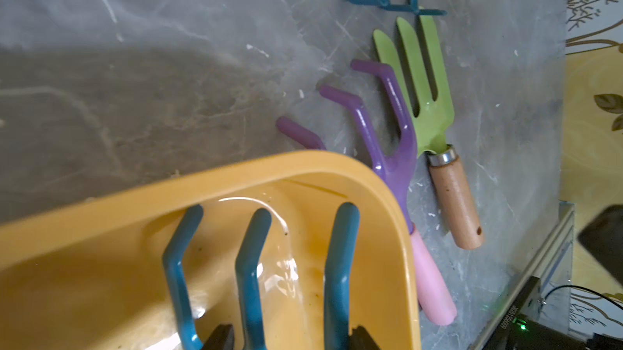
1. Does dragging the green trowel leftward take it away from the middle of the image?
no
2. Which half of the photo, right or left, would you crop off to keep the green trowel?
left
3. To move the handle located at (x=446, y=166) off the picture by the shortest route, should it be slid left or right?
right
